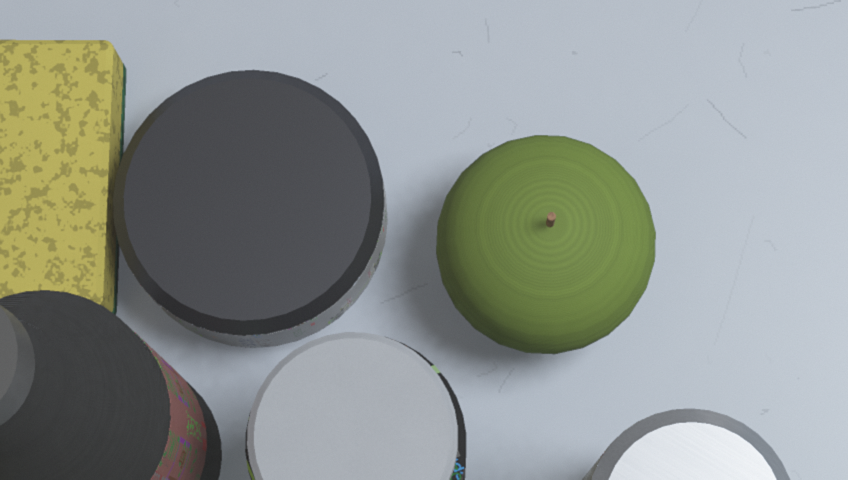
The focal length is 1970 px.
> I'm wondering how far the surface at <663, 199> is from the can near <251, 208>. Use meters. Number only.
0.136
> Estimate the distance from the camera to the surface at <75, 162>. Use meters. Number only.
0.621
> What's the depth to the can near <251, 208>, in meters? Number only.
0.611
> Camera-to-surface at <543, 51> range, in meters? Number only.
0.656
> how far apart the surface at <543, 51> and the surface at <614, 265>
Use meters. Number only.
0.102
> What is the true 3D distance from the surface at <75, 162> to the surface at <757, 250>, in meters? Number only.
0.221
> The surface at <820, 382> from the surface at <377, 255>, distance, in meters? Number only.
0.148
